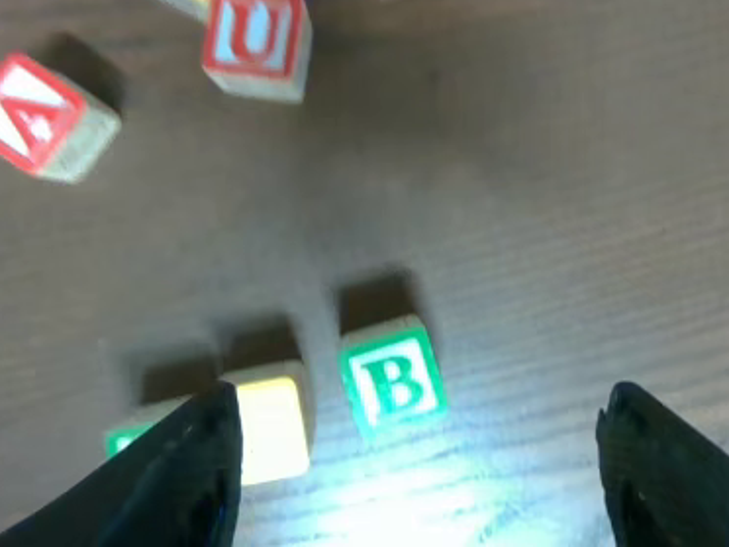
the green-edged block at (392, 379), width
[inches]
Roughly 1.2 in.
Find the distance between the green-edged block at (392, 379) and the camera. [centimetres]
Roughly 20.5 cm.
